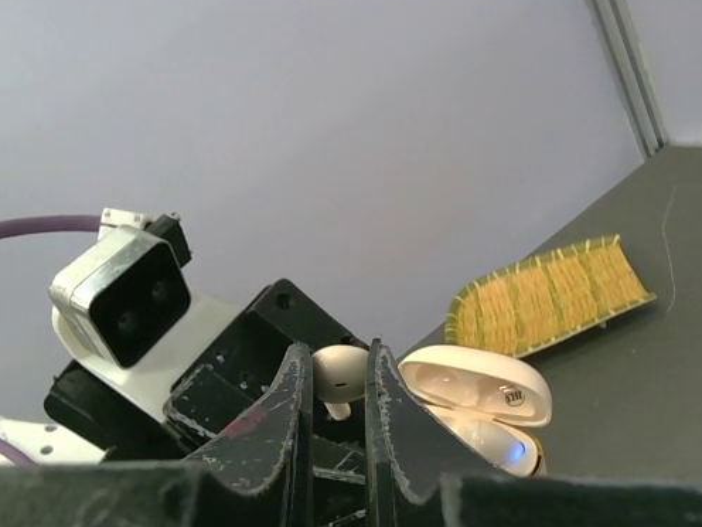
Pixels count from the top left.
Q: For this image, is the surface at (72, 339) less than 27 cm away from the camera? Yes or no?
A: Yes.
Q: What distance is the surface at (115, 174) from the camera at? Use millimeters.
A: The surface at (115, 174) sits about 601 mm away.
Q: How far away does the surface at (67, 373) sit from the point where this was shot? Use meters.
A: I'd estimate 0.265 m.
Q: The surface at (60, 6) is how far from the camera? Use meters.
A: I'd estimate 0.554 m.
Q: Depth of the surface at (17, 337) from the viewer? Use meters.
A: I'd estimate 0.604 m.
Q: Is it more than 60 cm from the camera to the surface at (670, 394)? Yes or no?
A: No.
